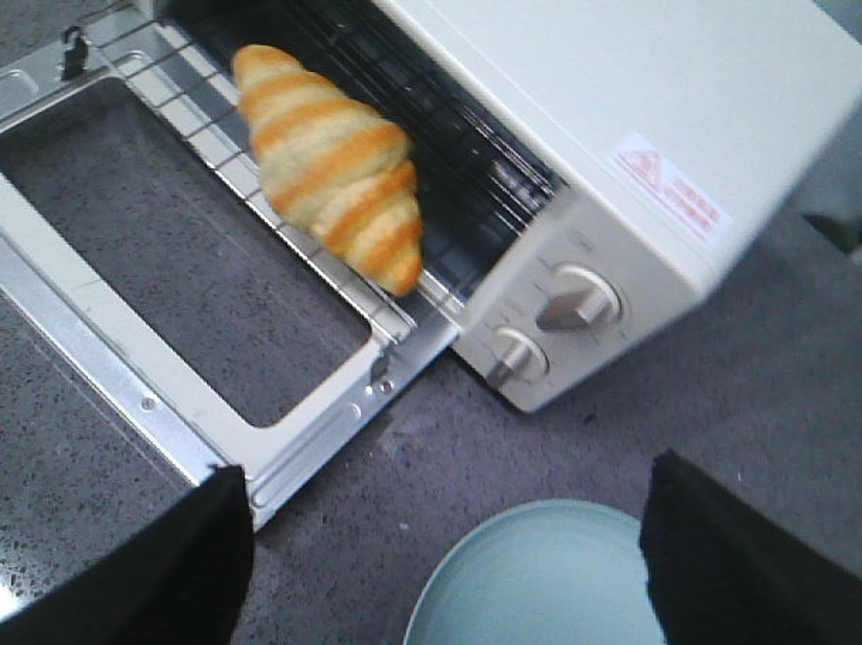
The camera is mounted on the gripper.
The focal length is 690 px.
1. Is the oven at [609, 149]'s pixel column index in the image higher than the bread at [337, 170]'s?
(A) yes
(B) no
(A)
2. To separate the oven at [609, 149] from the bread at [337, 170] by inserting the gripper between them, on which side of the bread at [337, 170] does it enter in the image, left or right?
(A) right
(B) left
(A)
